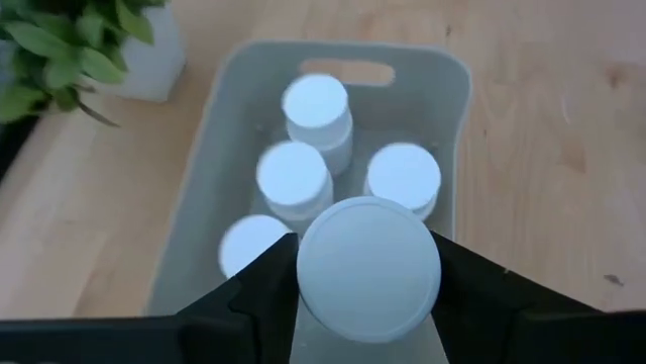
Query: Straight-line distance, the spot at pixel column 506, row 93 to the spot at pixel column 495, row 249?
(A) 7.5 centimetres
(B) 2.8 centimetres
(C) 12.3 centimetres
(D) 4.6 centimetres
Result: C
Query: The spot at pixel column 210, row 73 or the spot at pixel column 289, row 221, farther from camera?
(A) the spot at pixel column 289, row 221
(B) the spot at pixel column 210, row 73
Result: B
Query: Is distance camera to the spot at pixel column 557, row 58 smaller than 10 centimetres?
(A) No
(B) Yes
Result: A
Query: Which is nearer to the camera, would you say: the spot at pixel column 506, row 93 or the spot at pixel column 495, row 249?
(A) the spot at pixel column 506, row 93
(B) the spot at pixel column 495, row 249
Result: B
Query: From the camera, how far is the spot at pixel column 221, row 128?
(A) 41.0 centimetres
(B) 12.7 centimetres
(C) 27.8 centimetres
(D) 18.8 centimetres
Result: D
Query: Between the spot at pixel column 61, row 94 and the spot at pixel column 210, row 73, what's the distance?
(A) 2.0 centimetres
(B) 6.4 centimetres
(C) 11.5 centimetres
(D) 3.6 centimetres
Result: C
